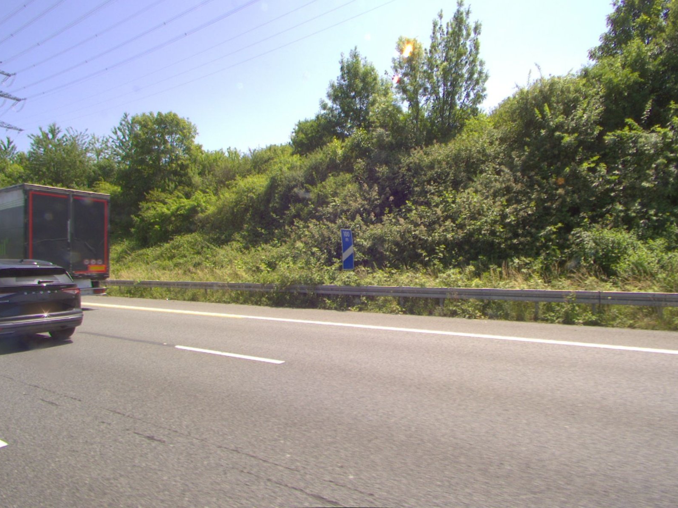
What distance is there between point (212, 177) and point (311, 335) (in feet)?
90.5

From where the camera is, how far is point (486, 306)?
1173 centimetres

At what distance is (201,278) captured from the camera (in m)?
19.2

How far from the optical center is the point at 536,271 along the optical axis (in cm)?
1322

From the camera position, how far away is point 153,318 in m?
11.7

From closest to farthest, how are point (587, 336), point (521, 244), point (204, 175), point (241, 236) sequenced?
point (587, 336) → point (521, 244) → point (241, 236) → point (204, 175)

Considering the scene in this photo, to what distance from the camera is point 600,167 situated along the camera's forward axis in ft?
45.5

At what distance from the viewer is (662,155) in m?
14.1

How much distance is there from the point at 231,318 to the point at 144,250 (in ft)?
59.8

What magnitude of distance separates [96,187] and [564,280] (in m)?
41.2

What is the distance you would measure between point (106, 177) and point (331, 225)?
97.8 feet

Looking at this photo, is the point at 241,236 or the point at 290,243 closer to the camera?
the point at 290,243

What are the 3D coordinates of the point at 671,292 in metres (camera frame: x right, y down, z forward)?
(8.32, 0.94, 10.29)

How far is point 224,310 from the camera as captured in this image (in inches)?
547

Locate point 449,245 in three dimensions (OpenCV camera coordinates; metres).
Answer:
(4.15, -0.30, 15.48)

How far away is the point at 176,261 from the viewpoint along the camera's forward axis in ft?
76.0

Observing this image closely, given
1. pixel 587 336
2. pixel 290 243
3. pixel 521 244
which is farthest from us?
pixel 290 243

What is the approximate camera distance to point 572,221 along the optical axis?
14499 millimetres

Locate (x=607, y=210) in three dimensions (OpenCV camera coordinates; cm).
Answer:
(889, -139, 1369)

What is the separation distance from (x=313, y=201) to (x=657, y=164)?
14.4m

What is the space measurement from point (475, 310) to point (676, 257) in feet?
17.5

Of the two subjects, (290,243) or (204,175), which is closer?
(290,243)

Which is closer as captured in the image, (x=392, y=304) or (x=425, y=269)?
(x=392, y=304)
